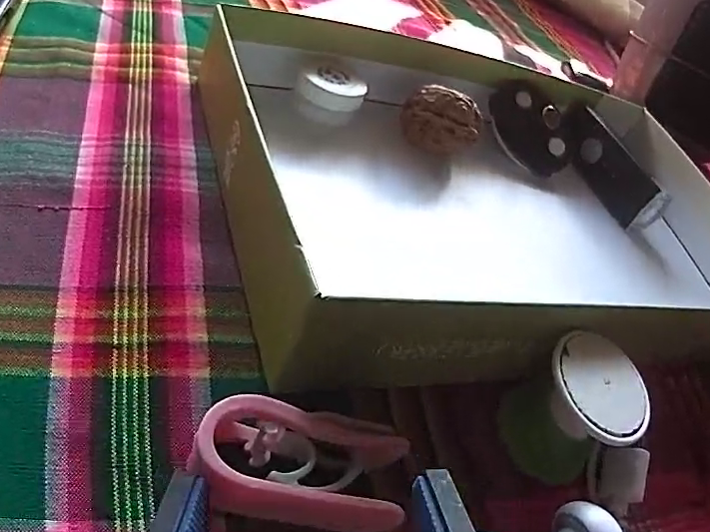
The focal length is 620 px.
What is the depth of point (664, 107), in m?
0.336
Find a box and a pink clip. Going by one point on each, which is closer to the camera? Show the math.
Box: pixel (389, 263), depth ≈ 19.4 cm
Pink clip: pixel (262, 425), depth ≈ 12.9 cm
Compare the depths: 12.9 < 19.4
Closer: pink clip
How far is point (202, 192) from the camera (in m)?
0.189
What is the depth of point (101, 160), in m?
0.185
